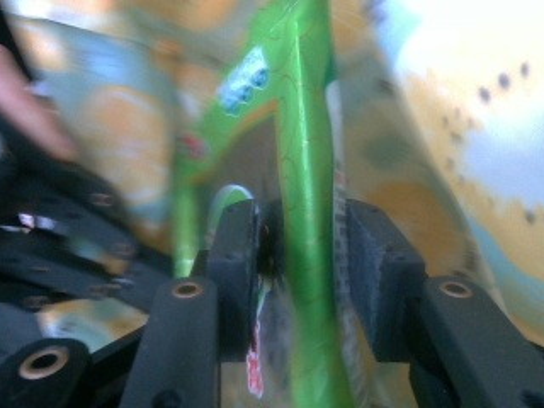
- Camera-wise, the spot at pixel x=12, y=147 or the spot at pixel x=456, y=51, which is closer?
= spot at pixel x=12, y=147
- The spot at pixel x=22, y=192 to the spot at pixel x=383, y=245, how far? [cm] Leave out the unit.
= 13.6
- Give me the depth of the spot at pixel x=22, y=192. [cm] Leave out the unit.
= 14.0
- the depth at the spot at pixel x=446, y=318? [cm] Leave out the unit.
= 6.1
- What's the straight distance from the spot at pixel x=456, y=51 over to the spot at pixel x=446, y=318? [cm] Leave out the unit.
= 13.1
